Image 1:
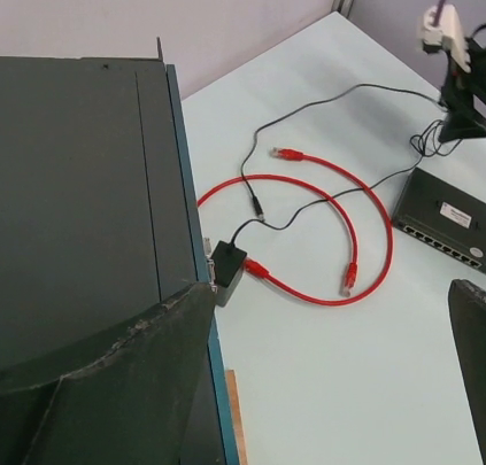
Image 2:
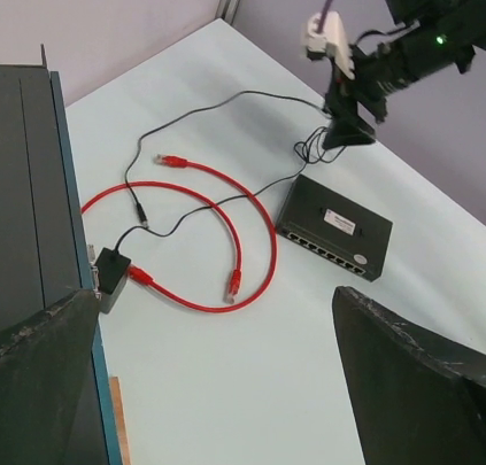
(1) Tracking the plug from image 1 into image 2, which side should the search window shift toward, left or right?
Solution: left
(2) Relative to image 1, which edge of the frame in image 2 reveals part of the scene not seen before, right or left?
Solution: right
